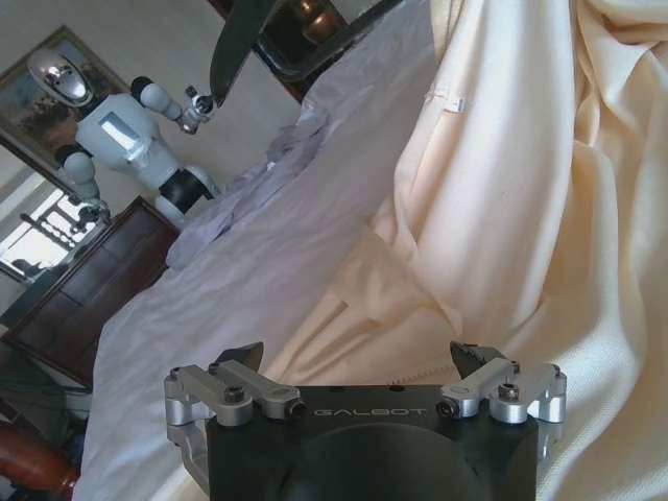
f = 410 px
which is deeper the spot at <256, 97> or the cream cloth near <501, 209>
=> Looks like the spot at <256, 97>.
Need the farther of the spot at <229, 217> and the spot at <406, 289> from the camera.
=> It's the spot at <229, 217>.
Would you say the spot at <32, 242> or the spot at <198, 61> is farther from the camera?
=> The spot at <198, 61>, by depth.
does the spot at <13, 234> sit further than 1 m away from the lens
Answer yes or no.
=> yes
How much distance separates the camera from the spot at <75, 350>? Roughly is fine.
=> About 2.6 m.
